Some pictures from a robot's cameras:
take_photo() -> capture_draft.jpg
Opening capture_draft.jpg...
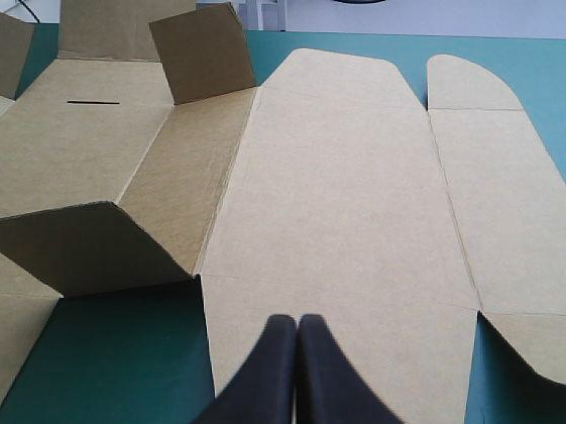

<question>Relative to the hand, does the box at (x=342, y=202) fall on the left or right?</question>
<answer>right</answer>
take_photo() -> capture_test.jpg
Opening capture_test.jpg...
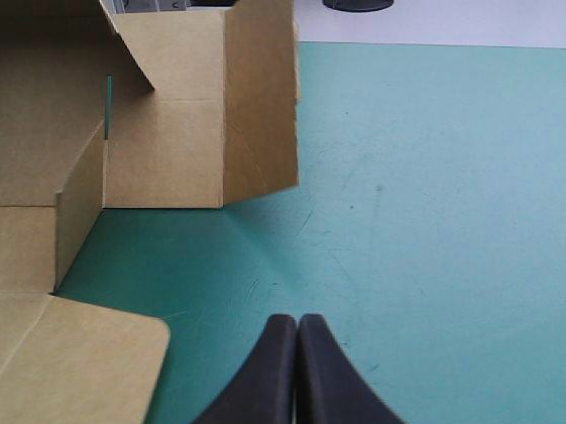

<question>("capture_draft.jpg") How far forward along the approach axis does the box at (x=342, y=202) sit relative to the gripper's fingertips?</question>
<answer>26.3 cm</answer>
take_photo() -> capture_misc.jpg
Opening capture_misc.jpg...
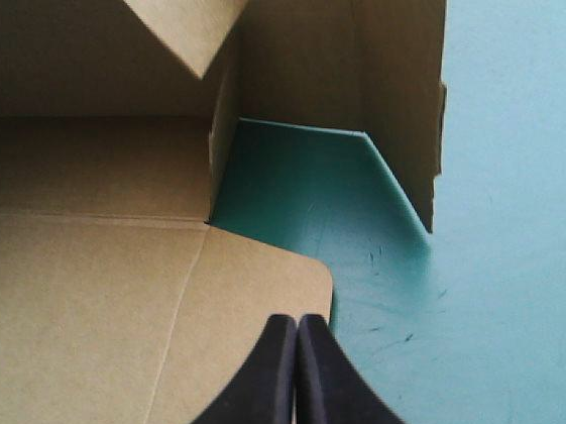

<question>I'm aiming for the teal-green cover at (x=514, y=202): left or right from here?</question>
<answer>right</answer>
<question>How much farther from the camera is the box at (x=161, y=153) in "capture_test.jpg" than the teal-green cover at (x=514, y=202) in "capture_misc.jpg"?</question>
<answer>12.4 cm</answer>
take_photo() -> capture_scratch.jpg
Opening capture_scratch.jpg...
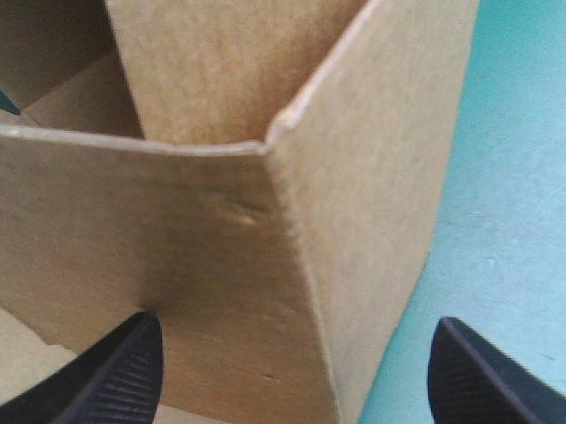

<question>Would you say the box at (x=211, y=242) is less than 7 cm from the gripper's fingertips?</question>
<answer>yes</answer>
